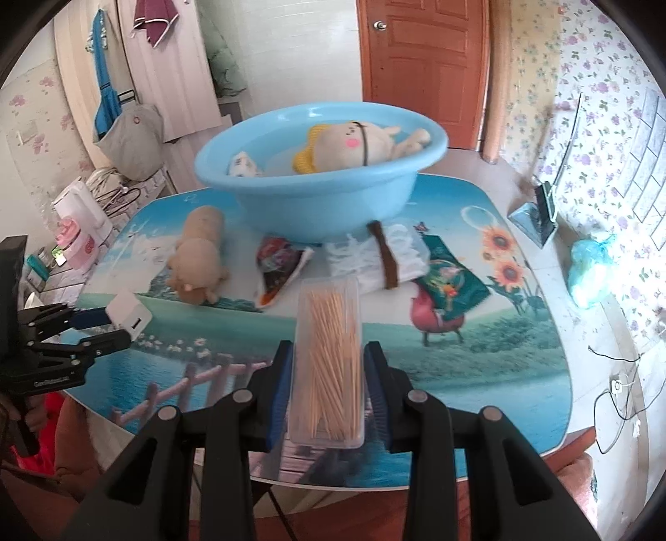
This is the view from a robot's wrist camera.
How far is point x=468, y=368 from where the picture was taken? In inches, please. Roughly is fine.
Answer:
6 in.
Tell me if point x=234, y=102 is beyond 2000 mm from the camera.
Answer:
No.
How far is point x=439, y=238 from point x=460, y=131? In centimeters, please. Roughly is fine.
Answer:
181 cm.
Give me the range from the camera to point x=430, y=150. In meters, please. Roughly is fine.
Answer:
0.17 m.
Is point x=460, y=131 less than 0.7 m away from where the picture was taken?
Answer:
No.
